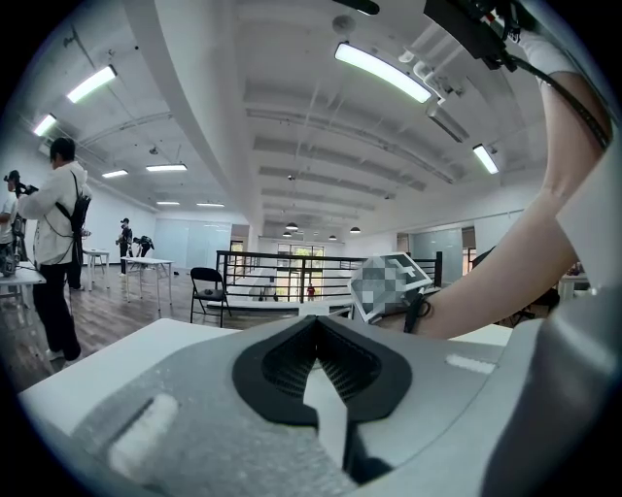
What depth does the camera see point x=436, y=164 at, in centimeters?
262.0 centimeters

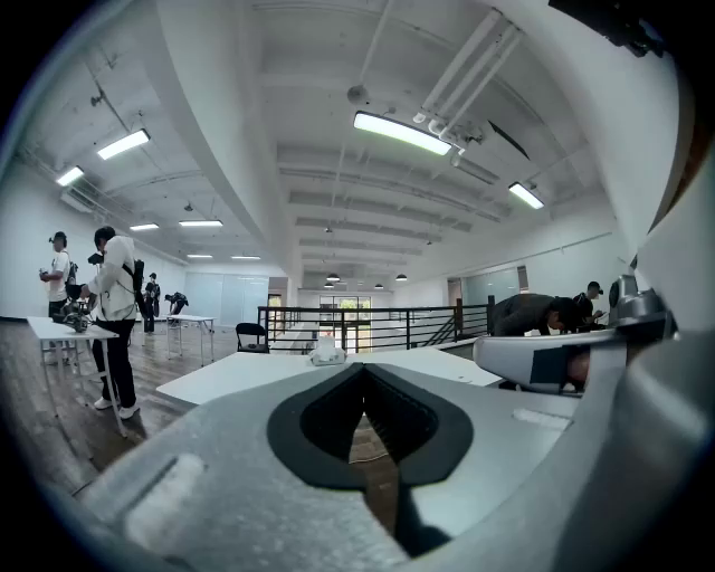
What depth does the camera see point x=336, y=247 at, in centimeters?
548.6 centimeters

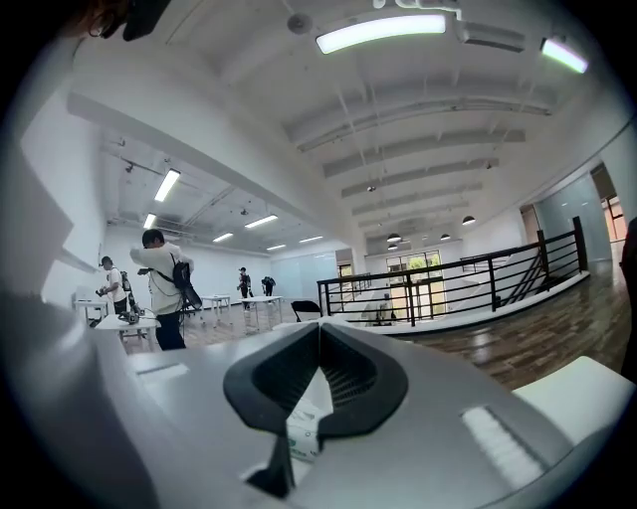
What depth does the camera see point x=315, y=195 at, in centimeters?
288.6 centimeters

